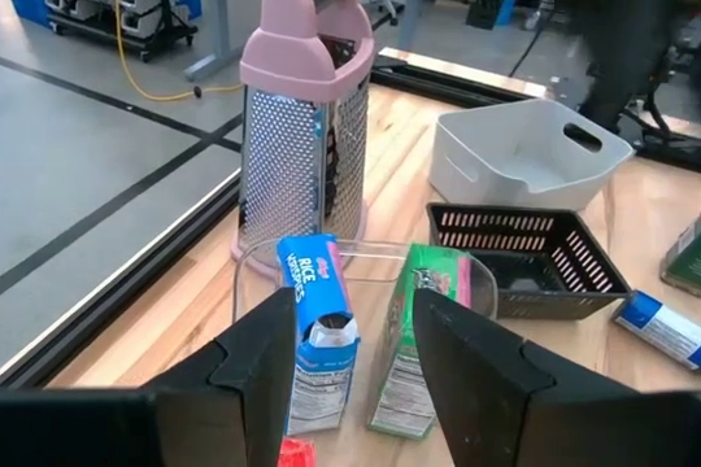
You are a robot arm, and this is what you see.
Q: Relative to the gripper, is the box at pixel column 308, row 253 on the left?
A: yep
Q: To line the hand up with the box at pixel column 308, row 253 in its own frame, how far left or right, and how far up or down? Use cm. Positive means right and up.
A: [-1.7, -3.7]
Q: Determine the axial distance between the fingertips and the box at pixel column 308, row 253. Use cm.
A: 12.9
